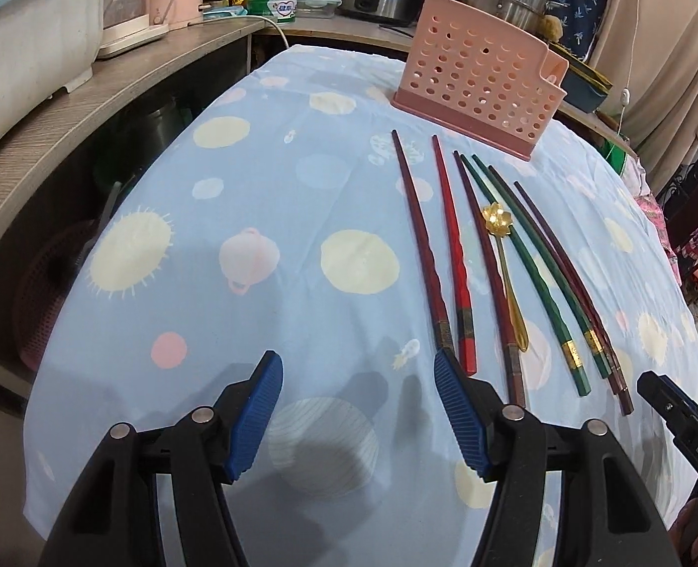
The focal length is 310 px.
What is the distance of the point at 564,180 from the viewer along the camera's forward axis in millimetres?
295

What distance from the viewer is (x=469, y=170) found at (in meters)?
0.254

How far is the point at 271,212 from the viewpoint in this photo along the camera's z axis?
0.185 m

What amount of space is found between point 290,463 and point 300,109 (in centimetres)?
28.9

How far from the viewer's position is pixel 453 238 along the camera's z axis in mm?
195

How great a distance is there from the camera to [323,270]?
0.550 ft

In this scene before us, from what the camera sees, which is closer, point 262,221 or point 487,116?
point 262,221

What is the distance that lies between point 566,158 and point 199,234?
1.589 ft

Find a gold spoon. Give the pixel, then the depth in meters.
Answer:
[503,269], 0.193 meters

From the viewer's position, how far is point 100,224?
381 mm

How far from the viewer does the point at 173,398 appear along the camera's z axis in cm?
11.7

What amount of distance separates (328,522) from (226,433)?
0.234 feet

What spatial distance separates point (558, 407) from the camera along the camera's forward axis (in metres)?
0.142

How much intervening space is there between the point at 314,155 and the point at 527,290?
0.616 ft

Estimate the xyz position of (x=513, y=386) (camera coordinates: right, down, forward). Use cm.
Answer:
(9.0, 5.7, 14.4)

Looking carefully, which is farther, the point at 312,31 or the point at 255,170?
the point at 312,31

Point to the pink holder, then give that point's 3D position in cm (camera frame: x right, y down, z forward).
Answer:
(475, 85), at (13.3, -20.9, 25.3)

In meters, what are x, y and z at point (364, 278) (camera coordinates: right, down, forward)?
(0.009, -0.003, 0.170)

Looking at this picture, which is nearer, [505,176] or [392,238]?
[392,238]

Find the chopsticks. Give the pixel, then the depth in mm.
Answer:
(460,259), 185 mm
